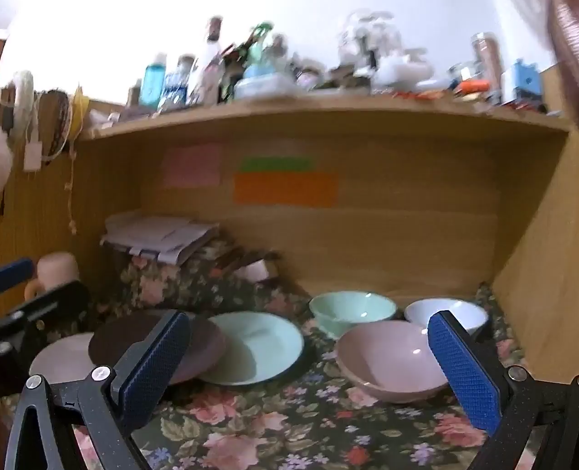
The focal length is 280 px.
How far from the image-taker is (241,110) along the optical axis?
295 mm

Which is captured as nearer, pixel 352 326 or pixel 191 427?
pixel 191 427

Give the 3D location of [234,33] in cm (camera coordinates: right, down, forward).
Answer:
(-12.7, -43.2, 48.8)

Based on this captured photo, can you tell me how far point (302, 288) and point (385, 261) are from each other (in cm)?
16.8

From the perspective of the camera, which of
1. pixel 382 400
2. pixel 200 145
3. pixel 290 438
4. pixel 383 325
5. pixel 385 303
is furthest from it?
pixel 200 145

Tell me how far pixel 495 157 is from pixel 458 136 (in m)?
0.105

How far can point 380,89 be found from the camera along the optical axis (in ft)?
0.863

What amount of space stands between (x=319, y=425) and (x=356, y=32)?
1.814 ft

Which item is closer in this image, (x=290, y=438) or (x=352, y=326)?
(x=290, y=438)

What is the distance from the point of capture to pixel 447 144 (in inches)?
16.29

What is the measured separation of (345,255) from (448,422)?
0.346 metres

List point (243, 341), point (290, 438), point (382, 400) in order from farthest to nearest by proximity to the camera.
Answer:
point (243, 341) → point (382, 400) → point (290, 438)

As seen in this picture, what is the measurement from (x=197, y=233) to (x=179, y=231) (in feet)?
0.145

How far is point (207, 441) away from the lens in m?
0.213

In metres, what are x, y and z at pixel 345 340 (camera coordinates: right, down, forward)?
(0.067, 0.130, 0.325)

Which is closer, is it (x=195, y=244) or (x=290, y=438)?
(x=290, y=438)

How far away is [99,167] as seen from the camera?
1.527 ft

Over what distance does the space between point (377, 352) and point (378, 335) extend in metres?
0.024

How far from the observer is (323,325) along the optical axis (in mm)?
429

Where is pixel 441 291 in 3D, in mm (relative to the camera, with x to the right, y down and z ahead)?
(282, 106, 467)

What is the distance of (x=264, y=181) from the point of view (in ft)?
1.742

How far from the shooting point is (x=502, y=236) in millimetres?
398

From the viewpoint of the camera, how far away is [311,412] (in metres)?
0.261
